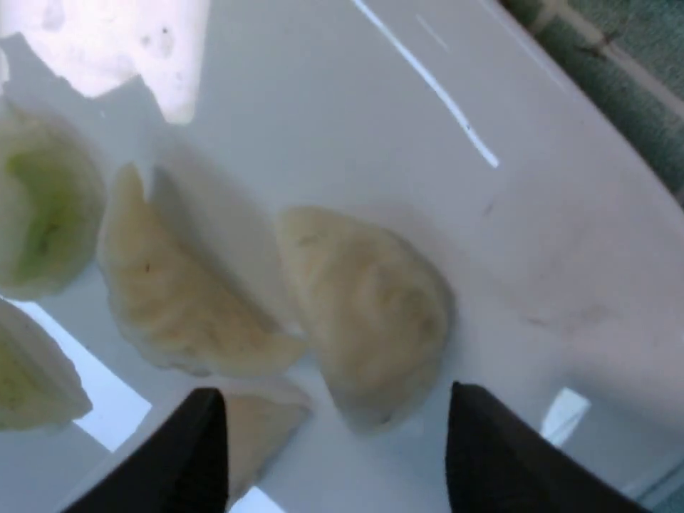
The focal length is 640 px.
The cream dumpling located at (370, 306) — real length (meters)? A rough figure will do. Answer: ~0.05m
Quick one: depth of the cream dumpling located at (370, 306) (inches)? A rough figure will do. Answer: ~6in
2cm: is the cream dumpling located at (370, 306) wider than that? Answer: yes
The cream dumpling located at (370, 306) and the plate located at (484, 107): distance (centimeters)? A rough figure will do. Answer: ~5cm
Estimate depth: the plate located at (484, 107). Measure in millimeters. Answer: ~129mm
